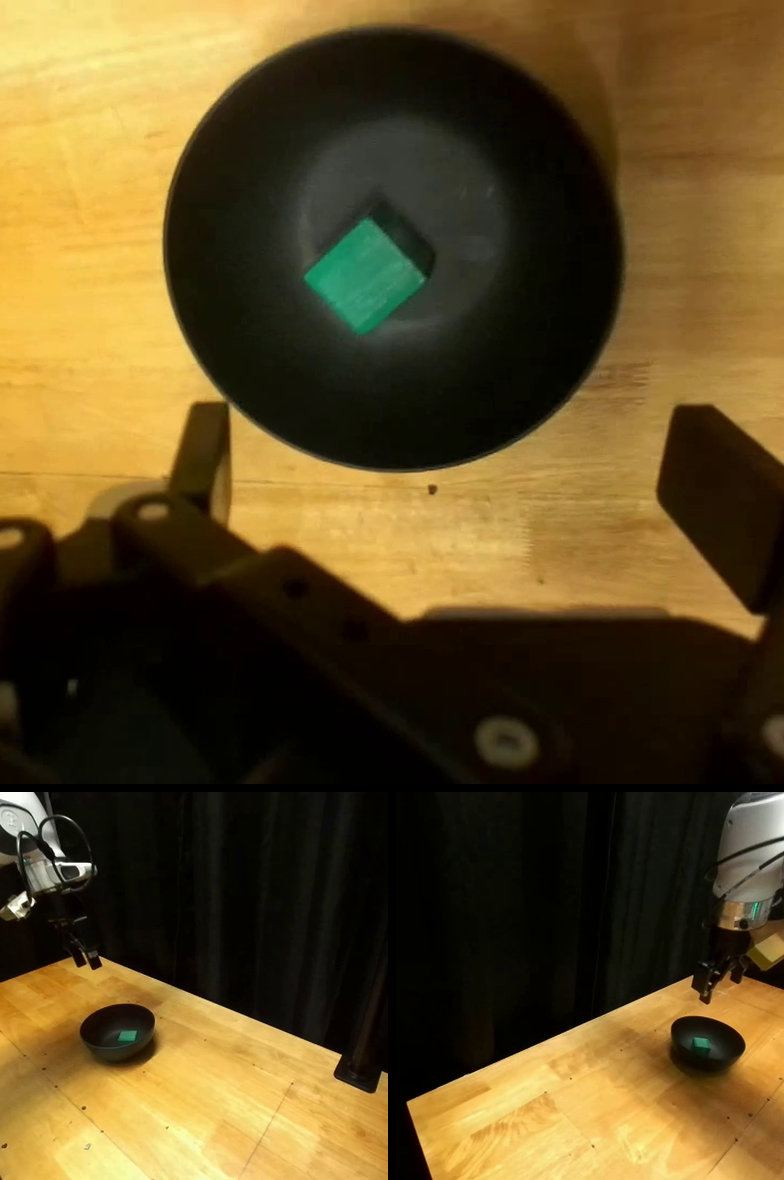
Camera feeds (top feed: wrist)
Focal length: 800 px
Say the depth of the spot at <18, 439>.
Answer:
I'd estimate 45.2 cm.
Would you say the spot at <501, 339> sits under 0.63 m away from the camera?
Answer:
yes
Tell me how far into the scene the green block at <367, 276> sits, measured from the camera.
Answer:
The green block at <367, 276> sits about 34.4 cm away.
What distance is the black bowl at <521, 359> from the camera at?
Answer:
Depth: 34.7 cm.
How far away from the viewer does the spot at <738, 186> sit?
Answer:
About 32.4 cm from the camera.
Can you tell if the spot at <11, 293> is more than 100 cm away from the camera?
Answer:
no
